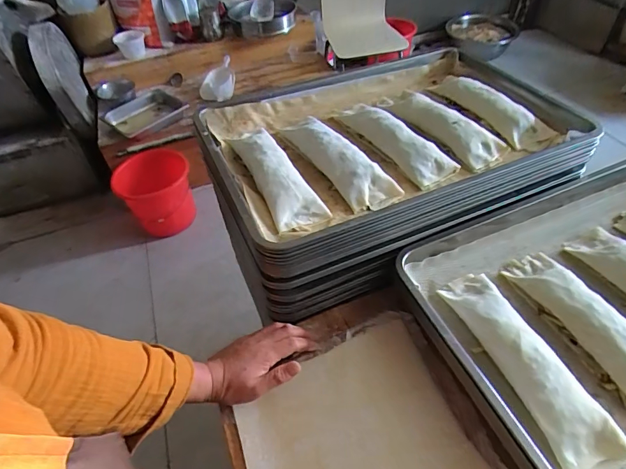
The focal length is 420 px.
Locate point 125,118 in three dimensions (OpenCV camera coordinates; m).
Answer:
(-0.847, -0.525, 1.875)

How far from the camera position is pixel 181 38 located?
1.951m

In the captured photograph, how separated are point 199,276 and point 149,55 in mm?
1129

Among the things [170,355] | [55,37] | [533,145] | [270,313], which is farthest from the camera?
[55,37]

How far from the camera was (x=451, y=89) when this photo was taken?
2.635ft

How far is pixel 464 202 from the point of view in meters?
0.604

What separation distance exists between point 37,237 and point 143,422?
7.004 feet

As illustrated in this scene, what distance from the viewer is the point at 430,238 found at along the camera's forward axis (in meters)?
0.621

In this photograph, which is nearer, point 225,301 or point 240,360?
point 240,360

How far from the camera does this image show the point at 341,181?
0.639 metres

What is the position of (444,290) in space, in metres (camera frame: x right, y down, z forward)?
(0.189, 0.081, 0.600)

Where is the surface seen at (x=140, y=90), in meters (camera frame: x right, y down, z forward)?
(-0.820, -0.683, 1.976)

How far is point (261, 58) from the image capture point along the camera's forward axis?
1936 mm

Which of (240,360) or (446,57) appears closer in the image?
(240,360)

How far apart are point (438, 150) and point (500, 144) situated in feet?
0.376

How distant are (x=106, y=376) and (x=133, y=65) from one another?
6.618 ft

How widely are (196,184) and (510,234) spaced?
158.4 cm

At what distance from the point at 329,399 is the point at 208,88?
1.735 metres

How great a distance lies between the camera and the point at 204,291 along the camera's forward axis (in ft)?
5.710

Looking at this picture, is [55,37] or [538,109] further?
[55,37]

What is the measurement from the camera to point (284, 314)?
2.059 ft

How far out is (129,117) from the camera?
6.159 feet

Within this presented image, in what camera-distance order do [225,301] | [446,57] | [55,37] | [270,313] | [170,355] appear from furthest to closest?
1. [55,37]
2. [225,301]
3. [446,57]
4. [270,313]
5. [170,355]
